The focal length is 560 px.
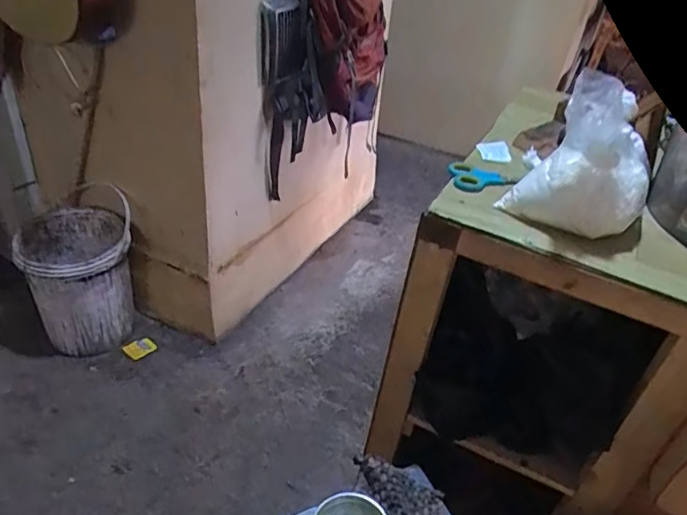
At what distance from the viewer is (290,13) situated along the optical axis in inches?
60.74

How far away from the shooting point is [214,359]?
1.670 meters

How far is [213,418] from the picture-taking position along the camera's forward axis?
4.968ft

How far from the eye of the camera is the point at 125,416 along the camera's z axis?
1.474 meters

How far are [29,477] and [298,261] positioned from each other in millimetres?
1097

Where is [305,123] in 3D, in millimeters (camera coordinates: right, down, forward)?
(-116, -407, 1698)

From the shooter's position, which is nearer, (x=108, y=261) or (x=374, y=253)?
(x=108, y=261)

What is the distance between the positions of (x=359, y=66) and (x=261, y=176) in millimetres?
476

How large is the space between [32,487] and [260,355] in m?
0.667

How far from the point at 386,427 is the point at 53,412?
3.489 feet

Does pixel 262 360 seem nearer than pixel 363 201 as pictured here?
Yes

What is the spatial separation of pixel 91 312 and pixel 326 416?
0.699m

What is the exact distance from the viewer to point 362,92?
177.6cm

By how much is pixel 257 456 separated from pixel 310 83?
1.073m

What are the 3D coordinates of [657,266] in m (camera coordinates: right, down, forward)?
(0.329, 0.010, 0.583)

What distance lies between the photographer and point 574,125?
0.557 metres

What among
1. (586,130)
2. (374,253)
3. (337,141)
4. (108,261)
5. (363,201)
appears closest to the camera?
(586,130)

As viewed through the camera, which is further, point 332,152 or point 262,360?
point 332,152

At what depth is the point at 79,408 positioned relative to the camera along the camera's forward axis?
1470 mm

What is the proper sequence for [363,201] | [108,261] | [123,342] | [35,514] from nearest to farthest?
[35,514] < [108,261] < [123,342] < [363,201]

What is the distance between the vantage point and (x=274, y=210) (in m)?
1.850

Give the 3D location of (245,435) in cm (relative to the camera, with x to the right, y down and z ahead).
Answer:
(-26.1, 47.7, 148.8)

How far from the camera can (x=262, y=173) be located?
6.154ft
